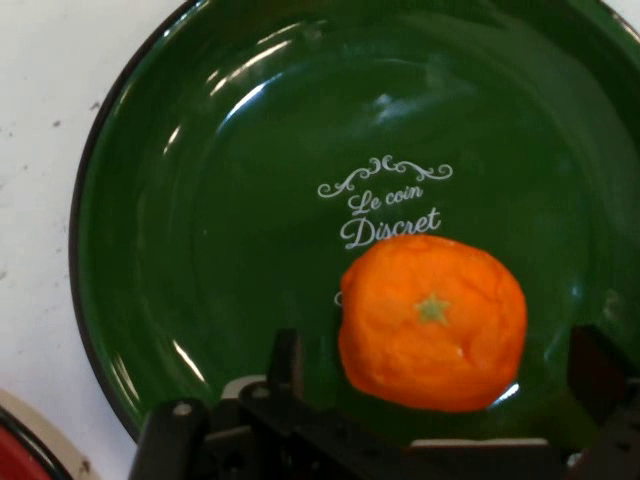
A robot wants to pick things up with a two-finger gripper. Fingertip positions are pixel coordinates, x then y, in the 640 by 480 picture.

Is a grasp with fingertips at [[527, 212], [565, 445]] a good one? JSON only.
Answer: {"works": false, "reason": "slips"}

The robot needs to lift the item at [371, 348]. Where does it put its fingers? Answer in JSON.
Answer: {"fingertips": [[346, 236], [513, 425]]}

